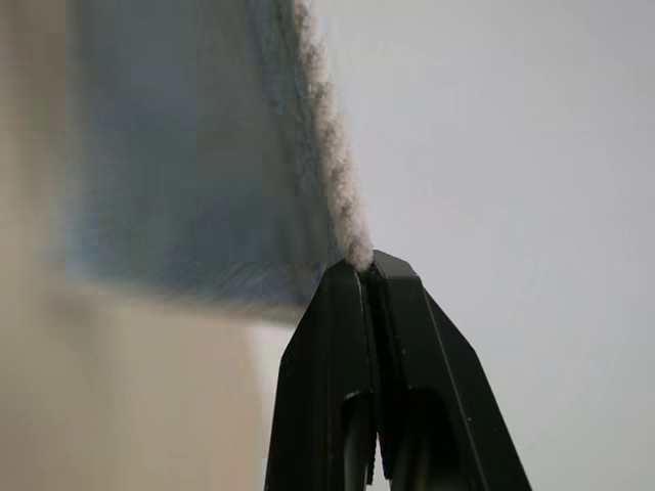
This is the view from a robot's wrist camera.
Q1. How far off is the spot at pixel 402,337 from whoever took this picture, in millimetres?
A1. 65 mm

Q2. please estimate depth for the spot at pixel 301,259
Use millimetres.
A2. 103 mm

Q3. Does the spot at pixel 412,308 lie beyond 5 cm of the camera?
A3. yes

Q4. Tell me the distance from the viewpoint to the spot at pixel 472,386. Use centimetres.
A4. 6.2 cm

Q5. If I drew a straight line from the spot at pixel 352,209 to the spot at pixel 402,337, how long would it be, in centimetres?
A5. 3.1 cm

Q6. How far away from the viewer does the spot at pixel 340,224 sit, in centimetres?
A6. 8.5 cm

